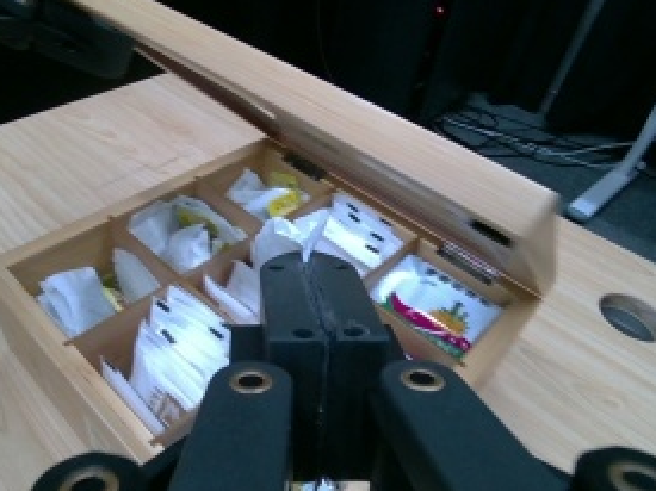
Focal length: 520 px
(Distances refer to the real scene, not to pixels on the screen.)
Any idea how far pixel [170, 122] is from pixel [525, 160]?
66.3 in.
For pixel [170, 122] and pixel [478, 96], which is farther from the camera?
Pixel [478, 96].
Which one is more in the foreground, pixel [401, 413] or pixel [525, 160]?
Pixel [401, 413].
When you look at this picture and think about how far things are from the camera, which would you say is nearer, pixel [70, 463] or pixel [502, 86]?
Pixel [70, 463].
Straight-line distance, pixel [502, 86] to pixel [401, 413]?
95.0 in.
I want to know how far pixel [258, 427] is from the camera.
2.4 in.
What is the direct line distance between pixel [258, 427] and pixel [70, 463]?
0.8 in.
